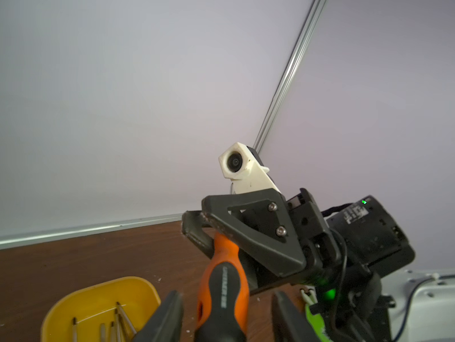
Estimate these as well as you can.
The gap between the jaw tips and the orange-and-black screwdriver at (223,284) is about 1.4 cm.
